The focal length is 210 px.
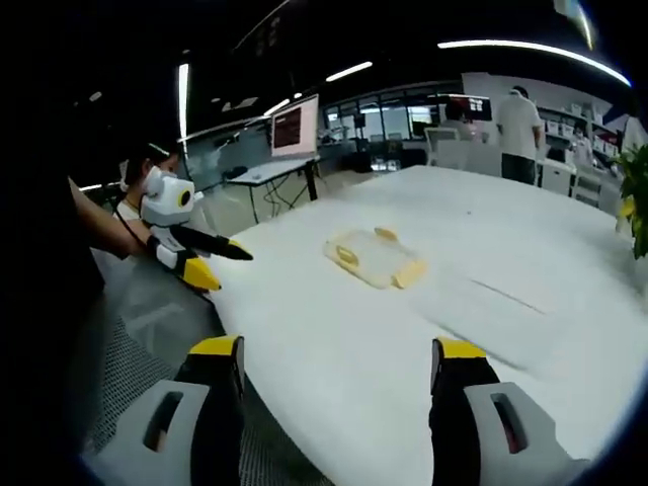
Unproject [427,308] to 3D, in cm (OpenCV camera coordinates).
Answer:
(12.8, 8.2, 25.9)

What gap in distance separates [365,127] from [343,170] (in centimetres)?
133.7

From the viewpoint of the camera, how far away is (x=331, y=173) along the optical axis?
17.259ft

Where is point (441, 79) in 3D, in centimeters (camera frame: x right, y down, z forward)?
(257.2, -389.4, 336.9)

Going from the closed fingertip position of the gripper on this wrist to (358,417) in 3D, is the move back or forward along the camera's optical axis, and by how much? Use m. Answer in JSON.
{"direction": "forward", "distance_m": 0.028}

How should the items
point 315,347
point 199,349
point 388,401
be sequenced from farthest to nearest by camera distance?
point 315,347
point 388,401
point 199,349

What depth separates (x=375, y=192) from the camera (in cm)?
74.2

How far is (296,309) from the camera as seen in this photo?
0.304 metres

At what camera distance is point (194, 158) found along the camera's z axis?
4593mm

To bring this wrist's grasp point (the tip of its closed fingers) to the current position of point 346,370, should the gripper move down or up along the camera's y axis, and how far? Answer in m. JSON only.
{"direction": "down", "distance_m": 0.079}

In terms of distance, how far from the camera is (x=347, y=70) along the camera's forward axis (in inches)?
143.65

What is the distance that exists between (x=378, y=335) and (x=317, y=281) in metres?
0.148

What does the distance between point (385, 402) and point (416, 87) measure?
19.070 feet

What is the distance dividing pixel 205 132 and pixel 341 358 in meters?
6.365

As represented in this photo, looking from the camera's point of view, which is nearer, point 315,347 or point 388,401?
point 388,401

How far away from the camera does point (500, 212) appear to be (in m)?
0.460

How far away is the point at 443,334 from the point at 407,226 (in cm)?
30.1

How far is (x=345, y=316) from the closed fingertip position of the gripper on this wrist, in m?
0.154

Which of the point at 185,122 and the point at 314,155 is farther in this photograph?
the point at 185,122

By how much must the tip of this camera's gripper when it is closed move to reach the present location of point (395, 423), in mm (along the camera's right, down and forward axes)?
(48, 108, 15)

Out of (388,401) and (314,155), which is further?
(314,155)

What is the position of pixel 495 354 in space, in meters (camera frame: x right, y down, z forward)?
(0.186, 0.123, 0.167)

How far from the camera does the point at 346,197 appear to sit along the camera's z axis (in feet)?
2.435

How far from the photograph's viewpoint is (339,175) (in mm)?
5031

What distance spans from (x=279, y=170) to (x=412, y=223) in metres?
0.469

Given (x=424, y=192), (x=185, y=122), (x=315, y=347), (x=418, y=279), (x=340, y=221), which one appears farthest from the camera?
(x=185, y=122)

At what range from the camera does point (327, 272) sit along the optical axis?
0.372 metres
